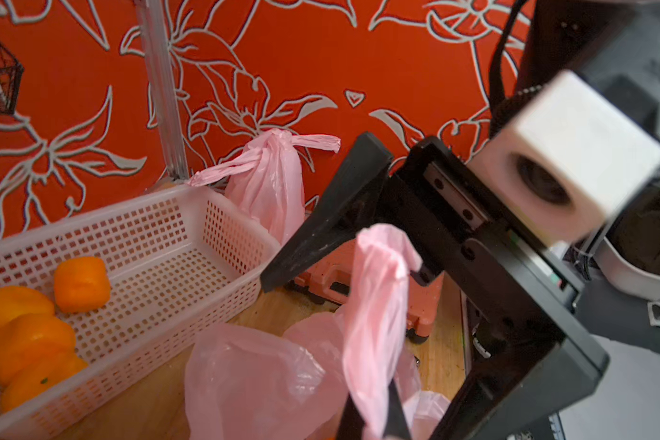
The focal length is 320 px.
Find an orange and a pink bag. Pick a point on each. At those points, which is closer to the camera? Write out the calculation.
Orange: at (80, 276), depth ≈ 43.5 cm
Pink bag: at (265, 189), depth ≈ 53.3 cm
Compare the depths: 43.5 < 53.3
Closer to the camera: orange
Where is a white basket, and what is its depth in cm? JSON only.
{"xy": [185, 253], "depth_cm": 59.0}
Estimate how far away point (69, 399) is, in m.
0.322
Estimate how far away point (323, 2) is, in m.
0.614
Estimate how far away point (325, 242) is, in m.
0.142
